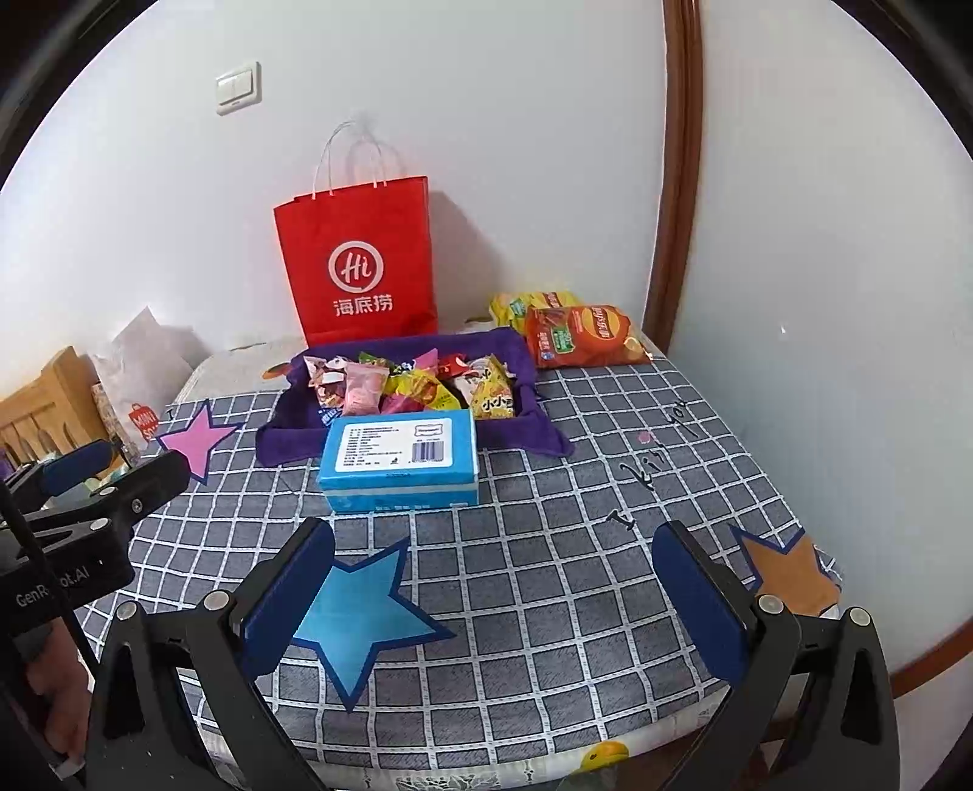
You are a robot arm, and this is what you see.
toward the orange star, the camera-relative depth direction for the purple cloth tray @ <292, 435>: closer
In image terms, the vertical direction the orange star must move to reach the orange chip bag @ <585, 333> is up.
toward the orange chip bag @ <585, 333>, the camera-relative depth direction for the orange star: farther
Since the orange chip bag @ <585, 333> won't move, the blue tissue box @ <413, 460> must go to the right in the image to meet it.
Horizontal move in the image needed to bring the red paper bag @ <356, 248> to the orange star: right.
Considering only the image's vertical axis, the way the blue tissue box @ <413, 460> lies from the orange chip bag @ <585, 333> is down.
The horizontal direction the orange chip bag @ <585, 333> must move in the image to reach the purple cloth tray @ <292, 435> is left.
